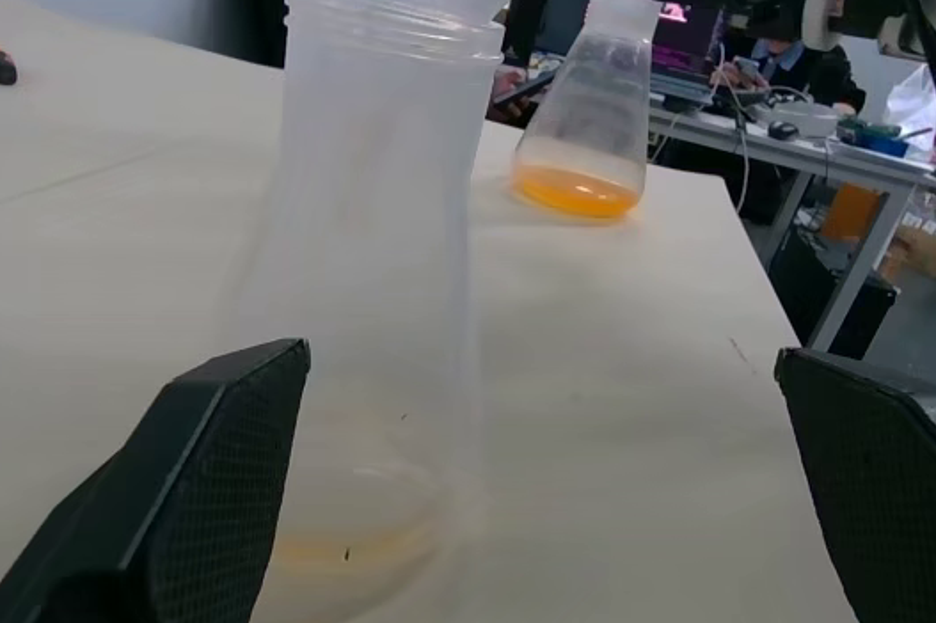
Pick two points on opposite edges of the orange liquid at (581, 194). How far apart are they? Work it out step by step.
True size ~ 9.3 cm
Edge pixels: (514, 175), (630, 208)
Size in the image = sqrt((630 - 514)**2 + (208 - 175)**2) = 121 px
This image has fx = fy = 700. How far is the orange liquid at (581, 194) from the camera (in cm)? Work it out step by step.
Distance from the camera = focal length * true size / size in the image = 700 * 9.3 / 121 = 53.8 cm
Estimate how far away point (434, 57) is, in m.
0.133
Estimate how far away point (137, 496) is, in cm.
6.0
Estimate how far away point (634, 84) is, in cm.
50.2
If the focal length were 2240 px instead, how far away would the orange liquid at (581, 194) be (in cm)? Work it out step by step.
Distance from the camera = focal length * true size / size in the image = 2240 * 9.3 / 121 = 172.2 cm
